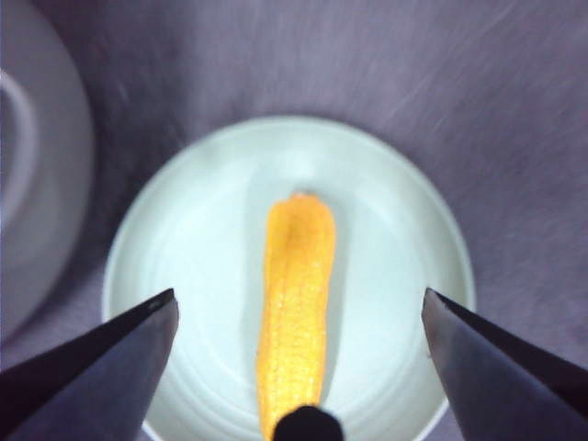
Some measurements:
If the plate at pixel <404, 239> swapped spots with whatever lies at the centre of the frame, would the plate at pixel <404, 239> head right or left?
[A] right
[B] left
B

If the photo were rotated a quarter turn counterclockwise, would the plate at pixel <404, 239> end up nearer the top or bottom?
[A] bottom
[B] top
B

